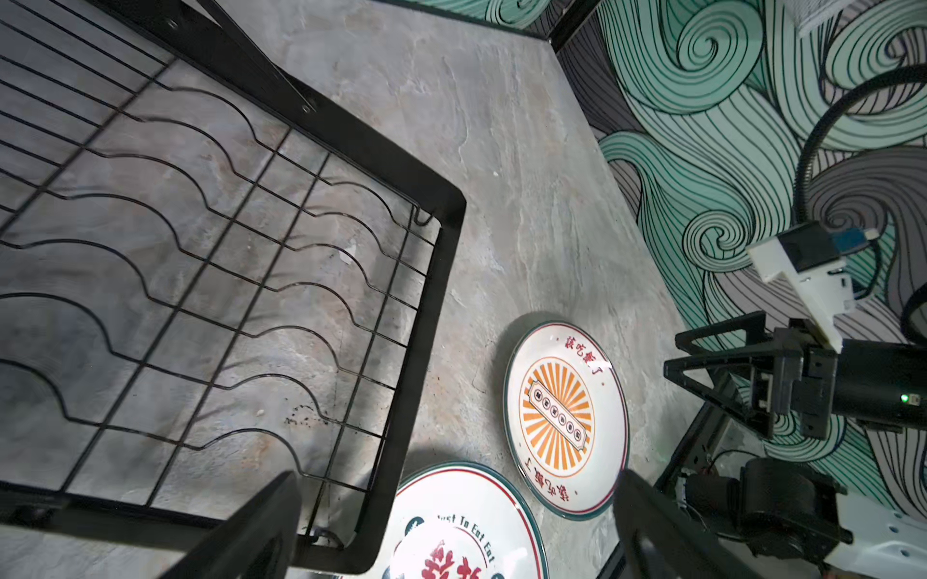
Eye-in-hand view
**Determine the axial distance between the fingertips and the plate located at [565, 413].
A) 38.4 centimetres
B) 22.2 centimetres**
B

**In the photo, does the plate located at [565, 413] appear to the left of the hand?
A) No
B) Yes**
A

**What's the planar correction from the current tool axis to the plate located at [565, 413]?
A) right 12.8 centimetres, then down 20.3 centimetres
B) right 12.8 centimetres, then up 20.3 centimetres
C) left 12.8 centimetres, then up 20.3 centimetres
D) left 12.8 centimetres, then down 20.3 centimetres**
A

